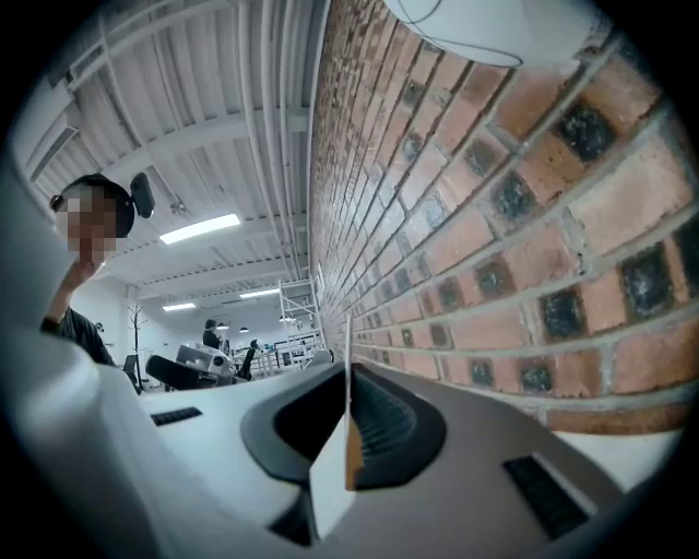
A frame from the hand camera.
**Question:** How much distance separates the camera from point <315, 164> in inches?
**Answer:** 44.3

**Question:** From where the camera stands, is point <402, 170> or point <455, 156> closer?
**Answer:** point <455, 156>

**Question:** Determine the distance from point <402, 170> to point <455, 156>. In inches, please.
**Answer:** 4.8

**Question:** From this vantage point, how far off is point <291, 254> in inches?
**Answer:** 129.9

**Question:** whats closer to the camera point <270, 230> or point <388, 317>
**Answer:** point <388, 317>

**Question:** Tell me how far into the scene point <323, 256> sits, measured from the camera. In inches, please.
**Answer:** 53.4

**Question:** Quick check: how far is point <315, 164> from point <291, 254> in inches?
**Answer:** 94.7

